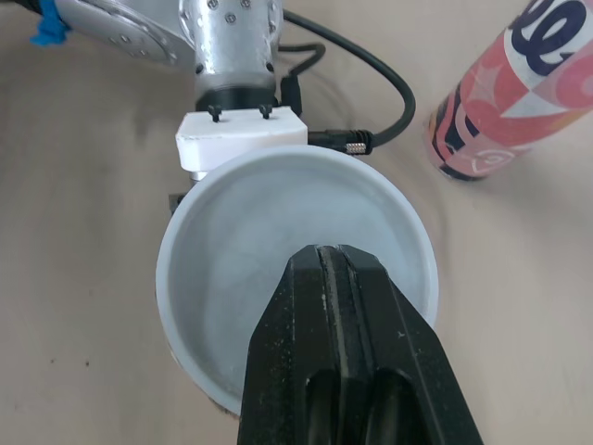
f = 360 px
Q: how far away is the surface at (517,207) from the camera in this shot
(A) 19.2 centimetres
(B) 27.0 centimetres
A: (B) 27.0 centimetres
Q: Quick one: the surface at (238,106) or the white lid seen at (277,250), which is farther out from the camera?
(A) the white lid seen at (277,250)
(B) the surface at (238,106)
A: (B) the surface at (238,106)
Q: Q: distance between the white lid seen at (277,250) and the surface at (91,19)?
(A) 35.0 centimetres
(B) 17.5 centimetres
A: (B) 17.5 centimetres
Q: how much farther is the surface at (563,384) compared to the surface at (91,19)
(A) 2.2 centimetres
(B) 10.6 centimetres
(C) 23.2 centimetres
(D) 4.9 centimetres
A: (D) 4.9 centimetres
